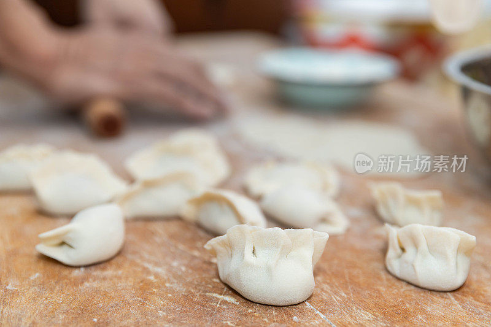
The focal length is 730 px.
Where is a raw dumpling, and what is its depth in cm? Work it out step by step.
Pixel: (268, 262)
Opposite edges: (204, 246), (312, 266)
Apparent size = √((312 - 204)² + (266 - 246)²) = 110 px
Actual size ≈ 6.3 cm
Depth = focal length × actual size / apparent size = 730 × 6.3 / 110 = 41.8 cm
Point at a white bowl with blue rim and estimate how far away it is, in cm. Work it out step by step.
Pixel: (326, 75)
Opposite edges: (260, 70), (396, 75)
Apparent size = √((396 - 260)² + (75 - 70)²) = 136 px
Actual size ≈ 12.8 cm
Depth = focal length × actual size / apparent size = 730 × 12.8 / 136 = 68.7 cm
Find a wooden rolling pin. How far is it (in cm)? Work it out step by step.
Pixel: (105, 116)
Opposite edges: (82, 108), (125, 125)
Apparent size = √((125 - 82)² + (125 - 108)²) = 46 px
Actual size ≈ 3.8 cm
Depth = focal length × actual size / apparent size = 730 × 3.8 / 46 = 60.3 cm
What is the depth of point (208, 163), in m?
0.530
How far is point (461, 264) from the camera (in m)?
0.426
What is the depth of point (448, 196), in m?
0.516
